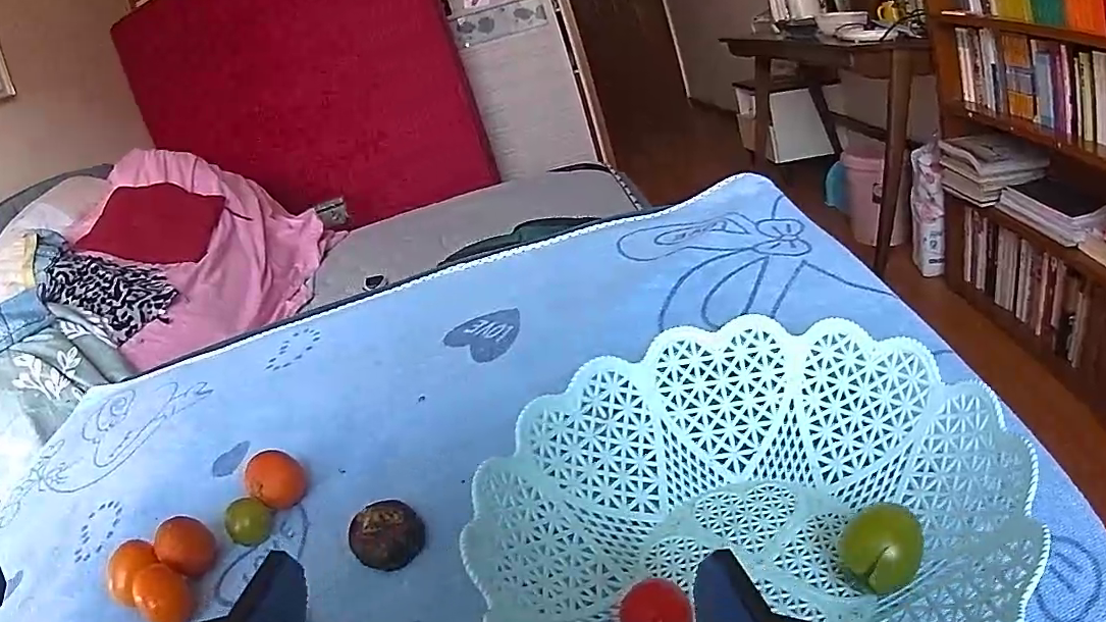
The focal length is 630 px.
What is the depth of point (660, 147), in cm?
374.3
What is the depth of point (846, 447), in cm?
25.5
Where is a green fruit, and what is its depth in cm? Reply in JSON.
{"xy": [884, 541], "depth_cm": 19.4}
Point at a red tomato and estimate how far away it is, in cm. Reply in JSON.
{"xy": [656, 615], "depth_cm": 21.1}
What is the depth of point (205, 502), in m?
0.41
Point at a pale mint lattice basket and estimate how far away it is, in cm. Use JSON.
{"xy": [747, 435], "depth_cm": 28.4}
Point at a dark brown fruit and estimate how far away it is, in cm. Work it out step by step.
Location: (385, 532)
Endpoints: (360, 561), (411, 509)
Apparent size = √((411 − 360)² + (561 − 509)²) = 73 px
Physical size ≈ 3.8 cm
Depth = focal length × physical size ÷ apparent size = 630 × 3.8 ÷ 73 = 32.8 cm
